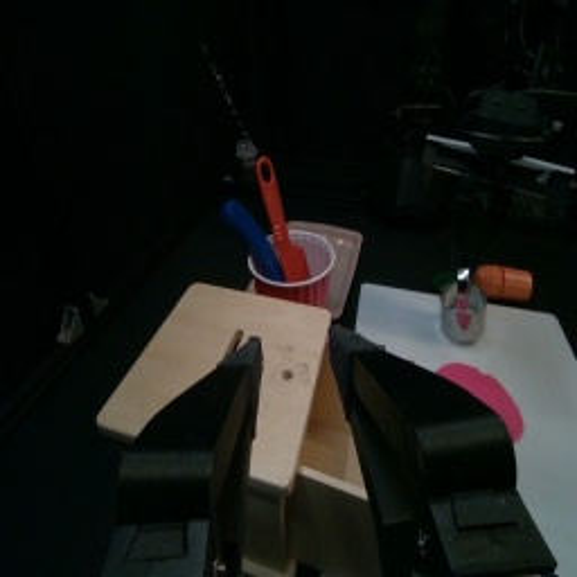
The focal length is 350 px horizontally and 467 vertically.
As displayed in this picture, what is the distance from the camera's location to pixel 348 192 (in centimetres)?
78.2

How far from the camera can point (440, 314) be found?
0.466 metres

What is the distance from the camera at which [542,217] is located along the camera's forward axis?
69.2cm

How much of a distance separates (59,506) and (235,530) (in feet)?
1.009

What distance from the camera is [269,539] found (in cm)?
25.2

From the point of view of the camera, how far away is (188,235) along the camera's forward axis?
66.2 cm

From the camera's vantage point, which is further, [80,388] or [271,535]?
[80,388]

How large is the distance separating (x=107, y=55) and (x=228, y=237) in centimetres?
28.0

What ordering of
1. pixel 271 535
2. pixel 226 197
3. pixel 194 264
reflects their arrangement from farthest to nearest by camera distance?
pixel 226 197 → pixel 194 264 → pixel 271 535

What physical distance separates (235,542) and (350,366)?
53mm

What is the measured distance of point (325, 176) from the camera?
33.29 inches

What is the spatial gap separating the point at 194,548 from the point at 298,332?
23.3cm

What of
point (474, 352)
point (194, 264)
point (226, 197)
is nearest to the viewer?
point (474, 352)

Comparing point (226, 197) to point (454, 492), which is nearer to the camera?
point (454, 492)

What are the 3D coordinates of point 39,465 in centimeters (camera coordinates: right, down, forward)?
(-24.9, 12.8, 34.5)

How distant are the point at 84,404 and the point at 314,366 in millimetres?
285

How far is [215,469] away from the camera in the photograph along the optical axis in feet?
0.240

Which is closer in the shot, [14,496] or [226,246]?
[14,496]

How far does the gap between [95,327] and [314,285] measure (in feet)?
1.011

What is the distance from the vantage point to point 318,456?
1.114 ft

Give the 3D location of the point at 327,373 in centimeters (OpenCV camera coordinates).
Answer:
(3.4, 5.4, 32.1)

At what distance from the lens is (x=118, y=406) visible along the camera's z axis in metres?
0.247

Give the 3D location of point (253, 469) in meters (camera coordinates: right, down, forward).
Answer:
(-0.023, 0.082, 0.217)
